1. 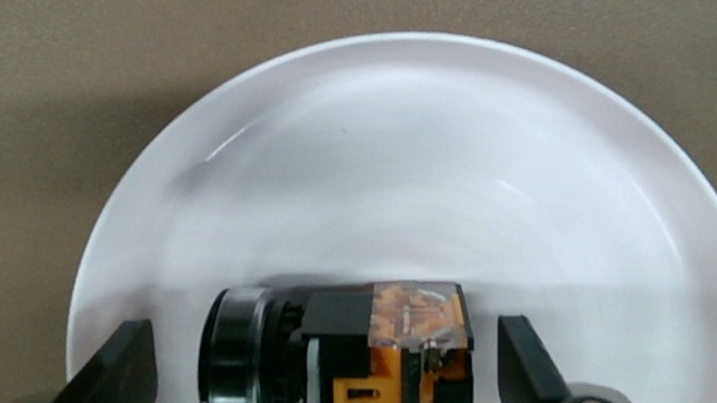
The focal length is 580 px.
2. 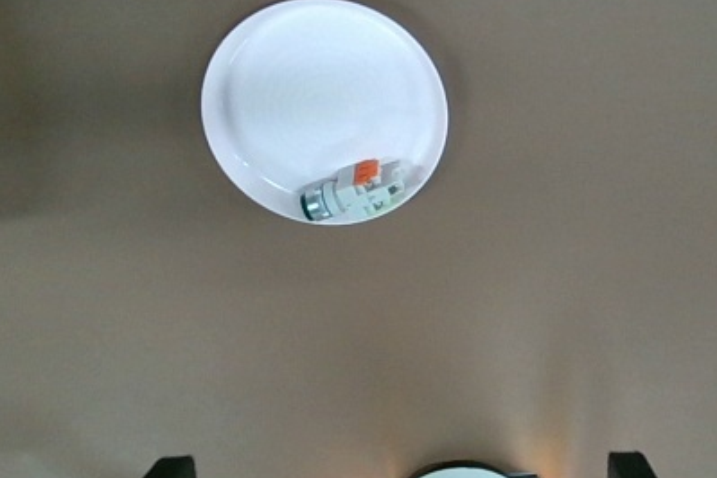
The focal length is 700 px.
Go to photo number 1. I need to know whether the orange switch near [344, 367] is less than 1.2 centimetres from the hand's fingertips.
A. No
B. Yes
A
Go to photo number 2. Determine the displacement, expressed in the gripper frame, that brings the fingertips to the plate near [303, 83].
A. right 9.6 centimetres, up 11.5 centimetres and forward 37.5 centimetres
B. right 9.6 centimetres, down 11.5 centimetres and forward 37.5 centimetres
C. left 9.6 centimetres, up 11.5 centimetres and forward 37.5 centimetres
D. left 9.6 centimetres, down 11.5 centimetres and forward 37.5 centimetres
C
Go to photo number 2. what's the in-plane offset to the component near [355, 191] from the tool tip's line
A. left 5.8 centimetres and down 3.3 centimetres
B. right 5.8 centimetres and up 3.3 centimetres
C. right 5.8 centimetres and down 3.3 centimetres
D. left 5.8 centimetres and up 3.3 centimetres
D
